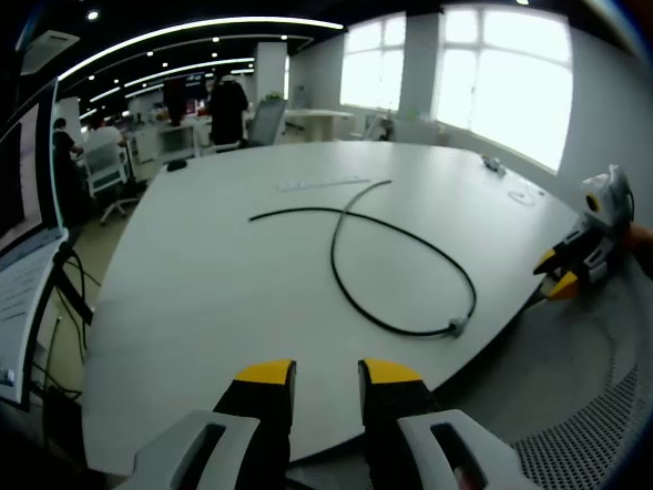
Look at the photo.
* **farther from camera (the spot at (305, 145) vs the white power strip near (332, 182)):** The spot at (305, 145)
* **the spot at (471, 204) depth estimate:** 46 cm
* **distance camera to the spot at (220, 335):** 23 cm
